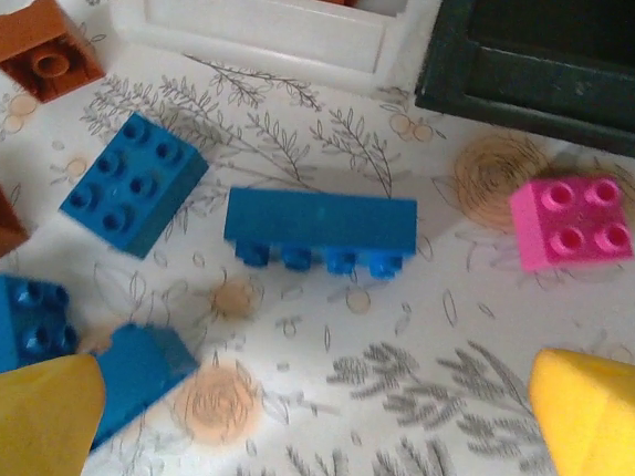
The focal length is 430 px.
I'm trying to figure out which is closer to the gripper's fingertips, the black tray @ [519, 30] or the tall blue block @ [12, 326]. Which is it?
tall blue block
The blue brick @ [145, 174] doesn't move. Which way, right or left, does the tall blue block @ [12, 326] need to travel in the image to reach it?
right
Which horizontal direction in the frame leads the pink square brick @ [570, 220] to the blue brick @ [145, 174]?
left
